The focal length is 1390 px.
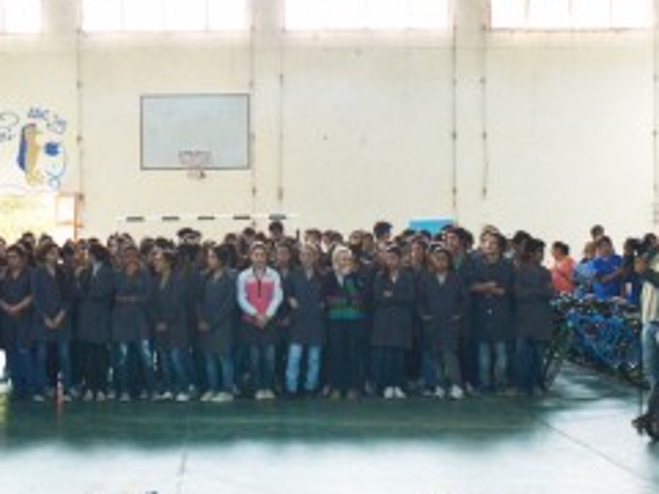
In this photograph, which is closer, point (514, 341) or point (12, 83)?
point (514, 341)

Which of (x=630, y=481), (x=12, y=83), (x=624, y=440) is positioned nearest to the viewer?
(x=630, y=481)

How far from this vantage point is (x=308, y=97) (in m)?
21.7

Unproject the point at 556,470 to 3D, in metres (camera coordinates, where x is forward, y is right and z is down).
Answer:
(9.26, 1.47, 1.47)

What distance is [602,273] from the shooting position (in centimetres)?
1749

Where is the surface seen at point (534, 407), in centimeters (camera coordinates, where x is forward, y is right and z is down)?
(1283, 184, 146)

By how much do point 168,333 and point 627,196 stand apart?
419 inches

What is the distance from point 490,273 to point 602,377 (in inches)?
101

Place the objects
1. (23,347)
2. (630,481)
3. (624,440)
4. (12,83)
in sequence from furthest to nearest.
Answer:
(12,83)
(23,347)
(624,440)
(630,481)

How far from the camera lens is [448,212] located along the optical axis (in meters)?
21.8

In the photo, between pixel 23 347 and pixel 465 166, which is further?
pixel 465 166

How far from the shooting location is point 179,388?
44.7 ft

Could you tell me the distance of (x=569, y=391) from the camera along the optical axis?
46.7 feet

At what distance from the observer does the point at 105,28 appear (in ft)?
70.9

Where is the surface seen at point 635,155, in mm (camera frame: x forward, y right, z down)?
(22102, 4682, -1405)

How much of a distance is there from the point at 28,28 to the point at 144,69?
1927 mm

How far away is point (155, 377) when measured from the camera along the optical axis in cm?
1387

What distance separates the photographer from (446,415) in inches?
479

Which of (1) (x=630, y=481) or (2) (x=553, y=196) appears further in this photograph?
(2) (x=553, y=196)

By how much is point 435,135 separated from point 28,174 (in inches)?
250

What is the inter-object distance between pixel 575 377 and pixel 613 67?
7.92 metres

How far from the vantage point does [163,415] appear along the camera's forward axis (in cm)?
1210

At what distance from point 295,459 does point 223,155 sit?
1241 cm
